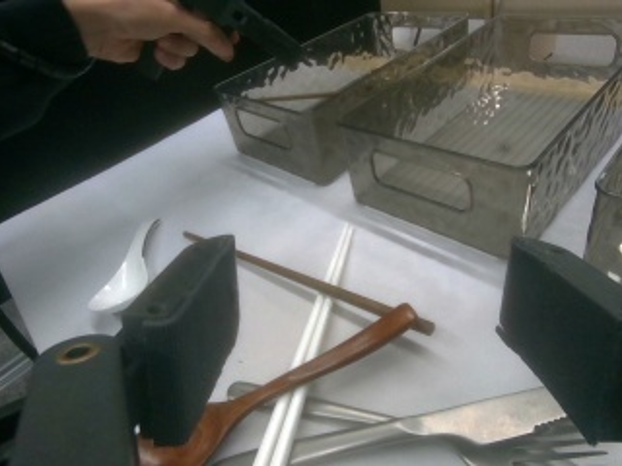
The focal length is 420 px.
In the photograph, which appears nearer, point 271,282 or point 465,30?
point 271,282

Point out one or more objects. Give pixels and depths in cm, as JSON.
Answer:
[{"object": "wooden spoon", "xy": [310, 373], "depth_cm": 23.0}]

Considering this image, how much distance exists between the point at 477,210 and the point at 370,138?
91 millimetres

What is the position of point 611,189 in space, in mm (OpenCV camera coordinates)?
(171, -25, 230)

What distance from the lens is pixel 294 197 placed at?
40.0 centimetres

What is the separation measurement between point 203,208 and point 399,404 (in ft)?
0.900

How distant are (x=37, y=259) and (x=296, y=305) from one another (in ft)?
0.923

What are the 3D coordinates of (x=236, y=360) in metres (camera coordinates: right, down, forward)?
(-0.048, 0.082, 0.274)

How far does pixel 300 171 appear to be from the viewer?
41.6 cm

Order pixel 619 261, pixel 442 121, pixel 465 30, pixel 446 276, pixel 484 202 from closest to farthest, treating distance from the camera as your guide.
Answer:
pixel 619 261 → pixel 484 202 → pixel 446 276 → pixel 442 121 → pixel 465 30

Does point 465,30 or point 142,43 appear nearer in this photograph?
point 142,43

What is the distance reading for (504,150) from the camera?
0.374m

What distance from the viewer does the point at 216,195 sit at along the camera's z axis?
1.421 feet

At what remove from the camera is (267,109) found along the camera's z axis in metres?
0.391

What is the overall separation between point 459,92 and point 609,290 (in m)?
0.403

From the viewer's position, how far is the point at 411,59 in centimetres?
41.8

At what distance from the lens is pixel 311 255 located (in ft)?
1.092

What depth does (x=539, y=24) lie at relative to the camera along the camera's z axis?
0.409m
